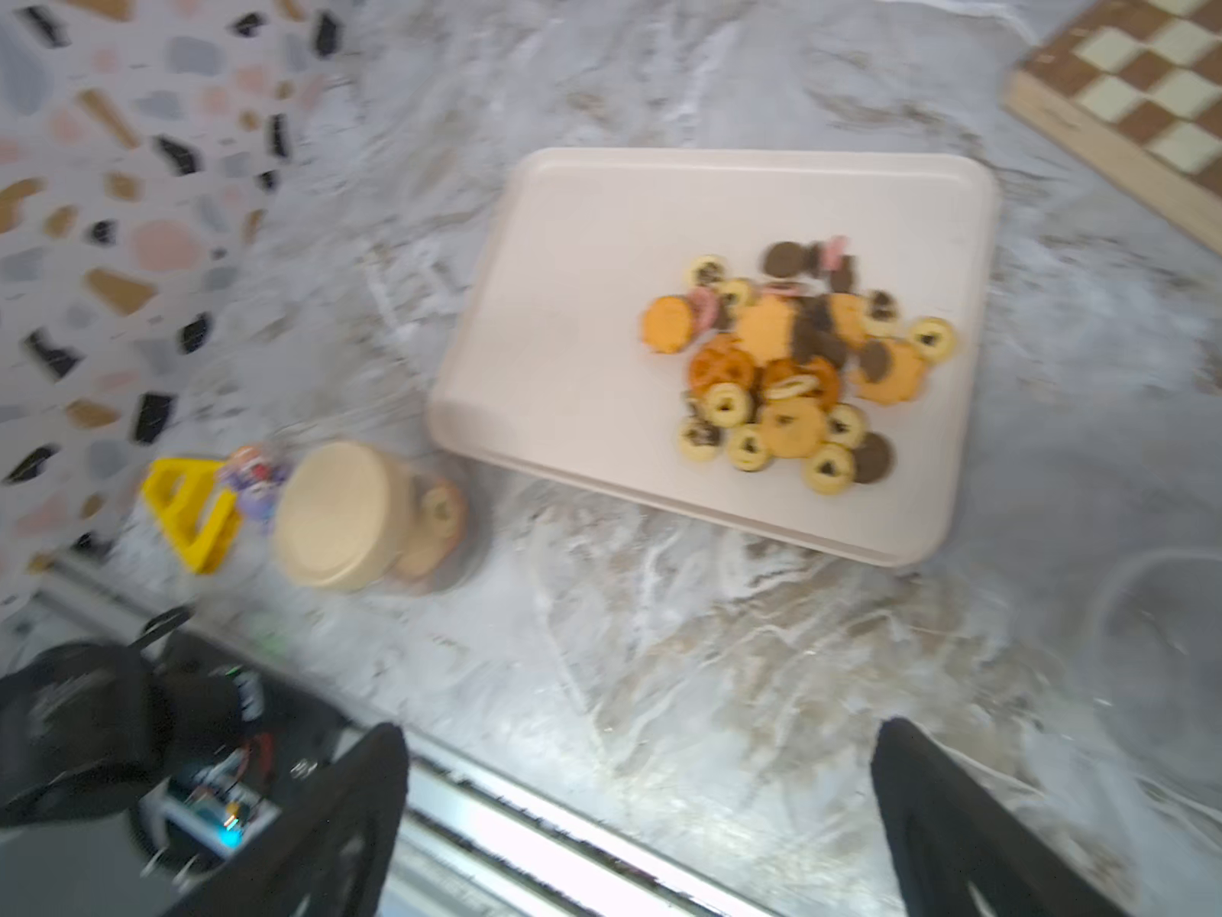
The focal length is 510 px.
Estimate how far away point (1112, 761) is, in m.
0.256
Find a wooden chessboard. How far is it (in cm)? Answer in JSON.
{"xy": [1220, 103], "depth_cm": 29.5}
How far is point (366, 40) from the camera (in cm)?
60.6
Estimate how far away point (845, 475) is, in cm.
31.8
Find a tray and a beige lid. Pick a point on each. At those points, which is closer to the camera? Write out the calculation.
Tray: at (554, 399), depth ≈ 39.9 cm
Beige lid: at (340, 529), depth ≈ 29.0 cm
Comparison: 29.0 < 39.9
Closer to the camera: beige lid
